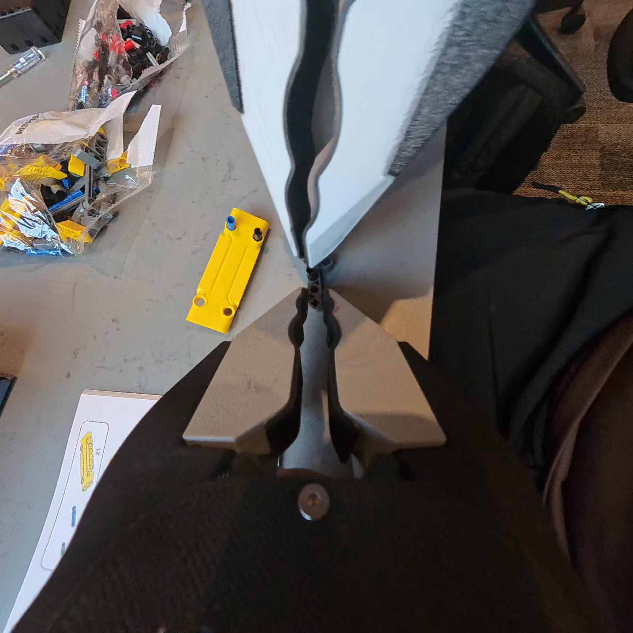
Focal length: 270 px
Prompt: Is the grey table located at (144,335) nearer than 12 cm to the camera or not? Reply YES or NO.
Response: NO.

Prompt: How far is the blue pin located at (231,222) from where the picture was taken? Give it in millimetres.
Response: 154 mm.

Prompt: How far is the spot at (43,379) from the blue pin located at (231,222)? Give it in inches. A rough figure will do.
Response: 6 in.

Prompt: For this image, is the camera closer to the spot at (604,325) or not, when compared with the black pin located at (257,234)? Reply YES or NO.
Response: NO.

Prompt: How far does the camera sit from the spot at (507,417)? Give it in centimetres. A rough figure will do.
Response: 22 cm.

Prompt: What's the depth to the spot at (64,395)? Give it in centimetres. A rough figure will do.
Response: 16 cm.

